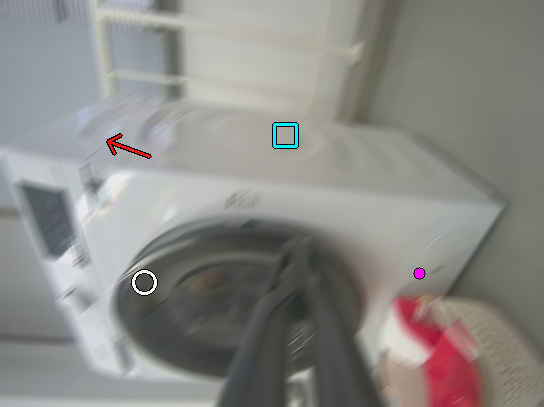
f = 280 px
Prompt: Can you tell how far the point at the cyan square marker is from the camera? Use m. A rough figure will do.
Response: 0.59 meters

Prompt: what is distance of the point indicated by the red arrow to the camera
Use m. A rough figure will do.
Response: 0.45 meters

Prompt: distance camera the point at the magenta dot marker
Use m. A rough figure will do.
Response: 0.51 meters

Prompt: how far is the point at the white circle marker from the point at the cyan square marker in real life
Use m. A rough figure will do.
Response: 0.38 meters

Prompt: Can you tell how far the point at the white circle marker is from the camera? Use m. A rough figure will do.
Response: 0.46 meters

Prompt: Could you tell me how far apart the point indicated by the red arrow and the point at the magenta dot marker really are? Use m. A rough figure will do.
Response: 0.59 meters

